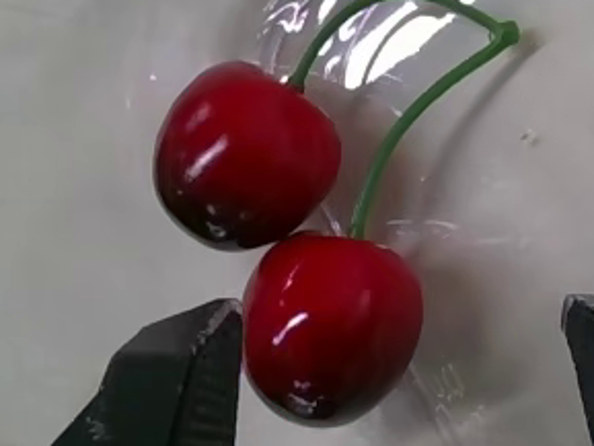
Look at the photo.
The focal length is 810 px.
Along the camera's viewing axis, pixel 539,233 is 0.120 m out.
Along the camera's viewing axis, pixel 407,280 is 0.118 m out.
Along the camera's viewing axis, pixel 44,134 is 0.172 m out.
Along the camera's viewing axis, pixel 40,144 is 0.173 m out.
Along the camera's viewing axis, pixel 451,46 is 0.126 m out.
